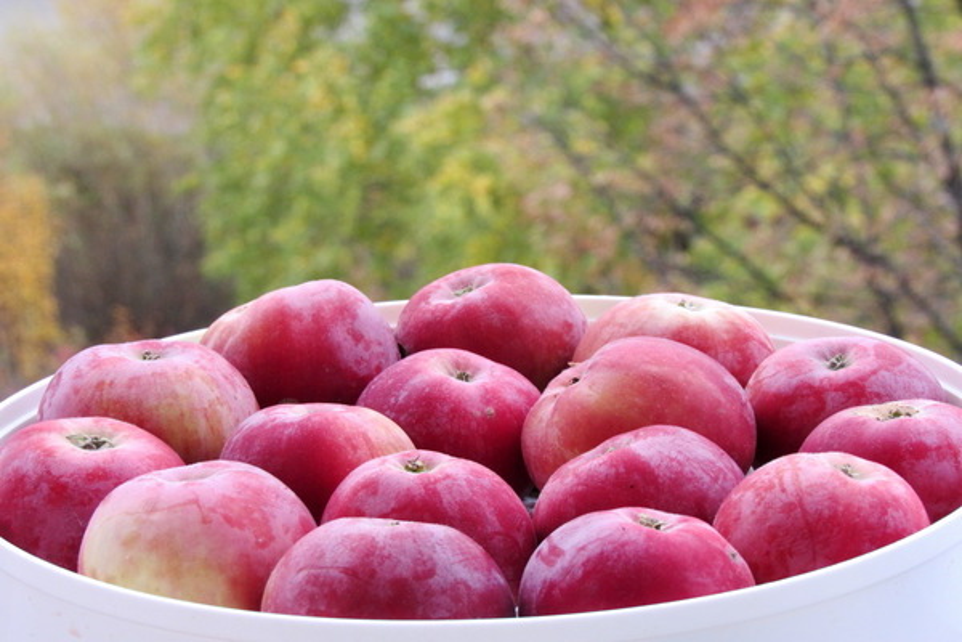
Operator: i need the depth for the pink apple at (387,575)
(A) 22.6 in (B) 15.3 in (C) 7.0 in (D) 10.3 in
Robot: A
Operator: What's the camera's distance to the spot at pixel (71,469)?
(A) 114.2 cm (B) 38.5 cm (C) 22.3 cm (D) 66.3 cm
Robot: D
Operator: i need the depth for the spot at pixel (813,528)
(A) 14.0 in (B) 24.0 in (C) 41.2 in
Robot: B
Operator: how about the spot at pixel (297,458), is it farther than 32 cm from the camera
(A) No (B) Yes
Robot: B
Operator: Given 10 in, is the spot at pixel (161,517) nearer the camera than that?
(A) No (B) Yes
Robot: A
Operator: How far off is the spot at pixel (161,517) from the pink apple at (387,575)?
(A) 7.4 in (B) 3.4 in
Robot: B
